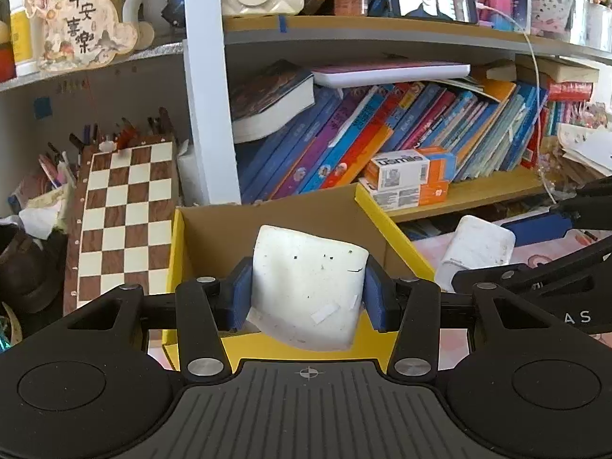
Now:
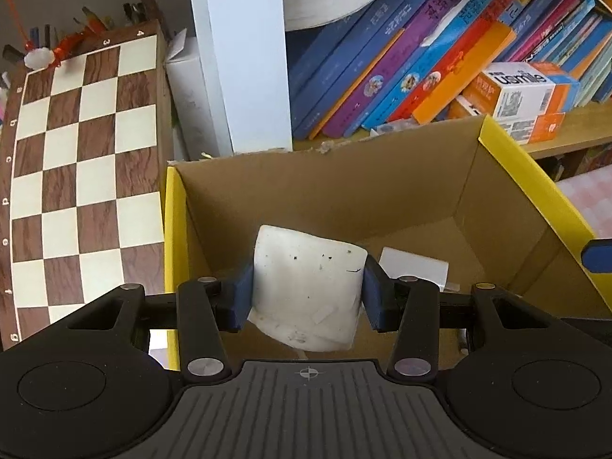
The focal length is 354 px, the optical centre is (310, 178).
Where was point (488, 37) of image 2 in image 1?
[377, 136]
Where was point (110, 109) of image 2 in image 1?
[146, 179]
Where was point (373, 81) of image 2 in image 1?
[299, 171]
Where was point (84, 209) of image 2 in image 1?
[129, 226]
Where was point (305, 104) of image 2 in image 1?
[256, 188]
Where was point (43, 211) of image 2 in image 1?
[104, 228]
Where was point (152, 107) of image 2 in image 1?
[170, 180]
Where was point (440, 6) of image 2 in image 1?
[339, 120]
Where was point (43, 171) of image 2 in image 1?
[106, 207]
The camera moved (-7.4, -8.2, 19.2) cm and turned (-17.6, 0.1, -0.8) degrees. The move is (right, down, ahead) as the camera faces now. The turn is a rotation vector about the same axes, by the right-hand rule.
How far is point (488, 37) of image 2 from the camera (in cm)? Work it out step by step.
Match in image 1: (377, 136)
Lens distortion: too large to triangulate
Depth ≈ 30.4 cm
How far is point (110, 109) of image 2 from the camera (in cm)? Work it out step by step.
Match in image 1: (146, 179)
Lens distortion: too large to triangulate
Depth ≈ 21.4 cm
